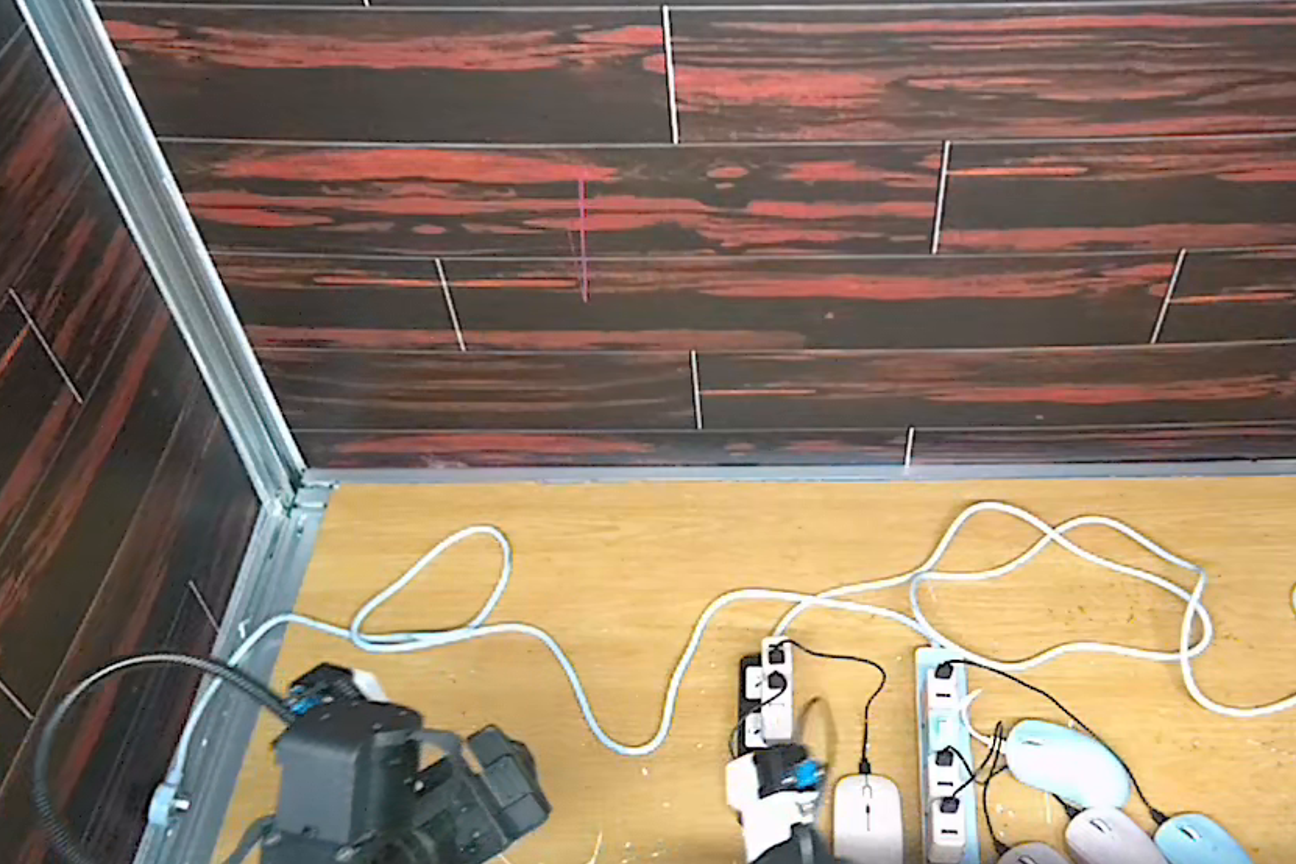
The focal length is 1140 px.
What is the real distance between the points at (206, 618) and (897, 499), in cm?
70.8
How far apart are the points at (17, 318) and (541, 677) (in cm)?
49.8
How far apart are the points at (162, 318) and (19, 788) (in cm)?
44.0
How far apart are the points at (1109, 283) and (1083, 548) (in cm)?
26.0
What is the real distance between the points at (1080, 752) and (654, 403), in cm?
55.1
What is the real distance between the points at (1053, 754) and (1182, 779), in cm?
12.1
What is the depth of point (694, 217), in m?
1.00
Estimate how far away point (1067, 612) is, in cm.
111.6
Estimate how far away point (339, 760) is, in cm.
53.1
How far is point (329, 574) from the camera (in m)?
1.15
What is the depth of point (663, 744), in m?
1.02
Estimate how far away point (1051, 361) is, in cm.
113.9
